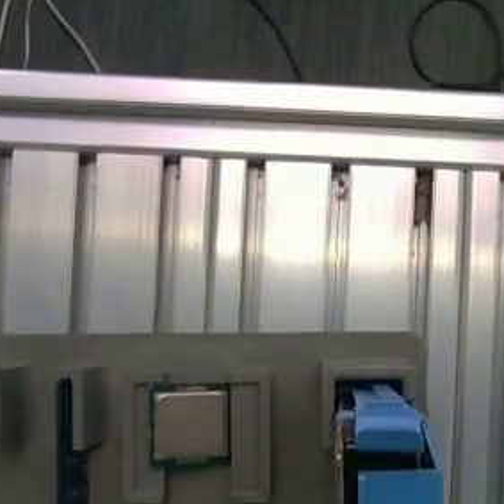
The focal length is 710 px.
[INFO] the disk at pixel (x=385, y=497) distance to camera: 17.3 cm
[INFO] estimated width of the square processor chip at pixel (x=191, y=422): 3.2 cm
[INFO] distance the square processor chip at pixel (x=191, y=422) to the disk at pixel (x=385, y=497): 16.1 cm
